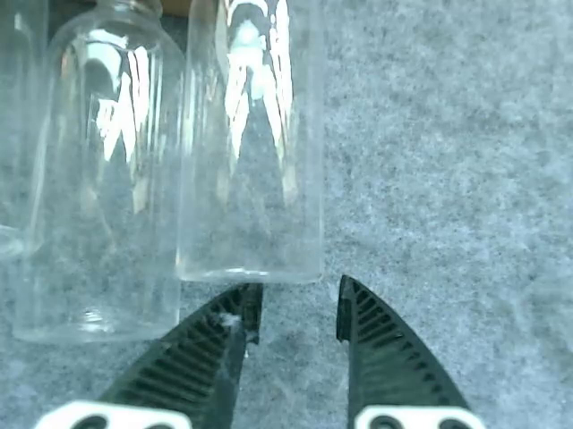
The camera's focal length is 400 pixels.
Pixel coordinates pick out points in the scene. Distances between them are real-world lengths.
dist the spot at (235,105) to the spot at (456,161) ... 8.1 cm
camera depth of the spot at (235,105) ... 14.5 cm
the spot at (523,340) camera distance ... 13.4 cm
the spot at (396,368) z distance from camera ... 8.9 cm
